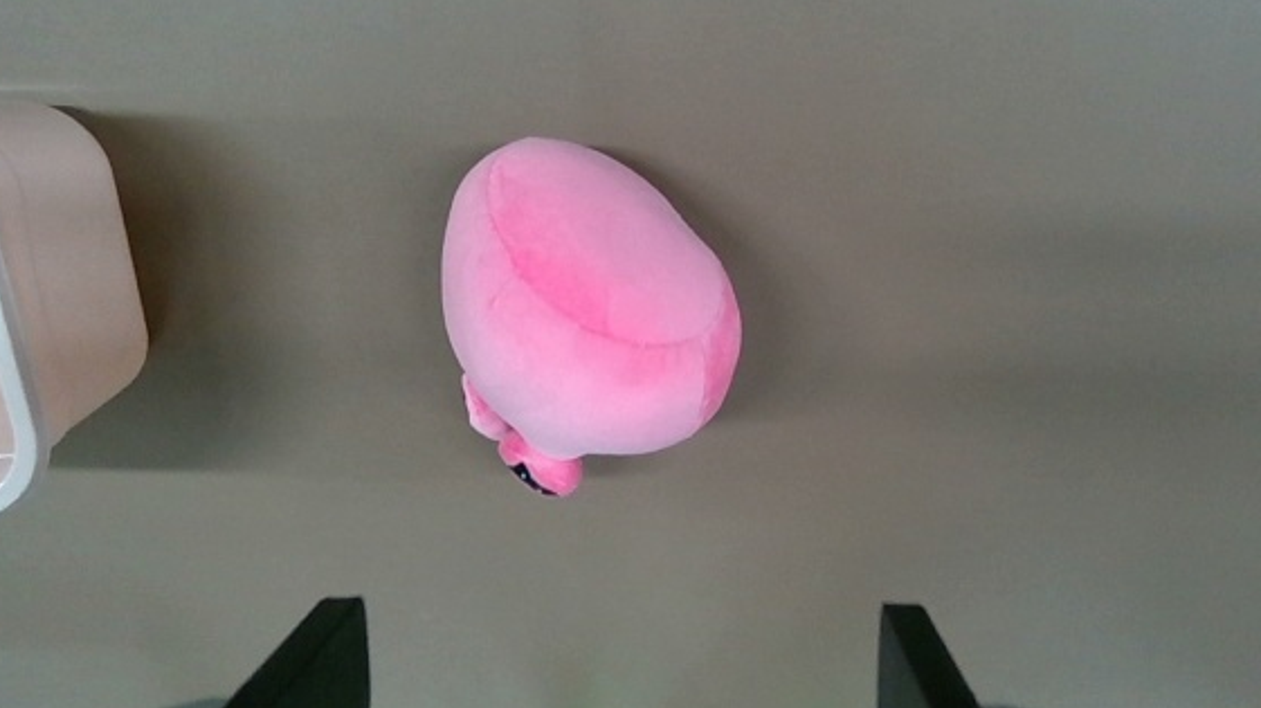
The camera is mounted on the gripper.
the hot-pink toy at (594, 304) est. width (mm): 143
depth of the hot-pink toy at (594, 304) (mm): 424
